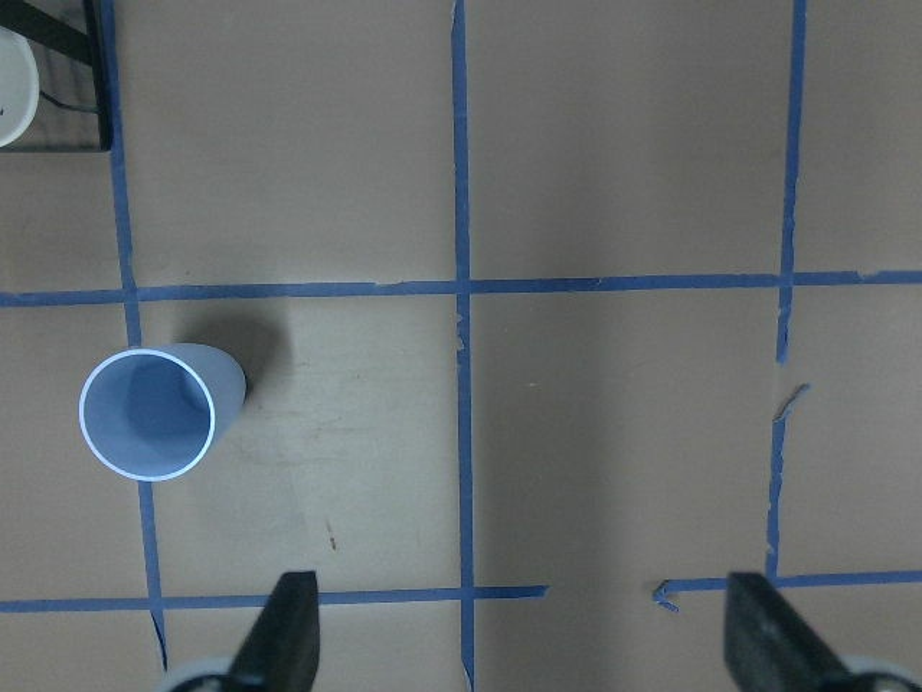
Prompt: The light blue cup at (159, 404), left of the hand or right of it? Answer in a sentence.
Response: To bring the tool in line with the light blue cup at (159, 404), nudge it left.

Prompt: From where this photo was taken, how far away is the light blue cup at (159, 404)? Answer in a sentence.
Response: The camera is separated from the light blue cup at (159, 404) by 18.6 inches.

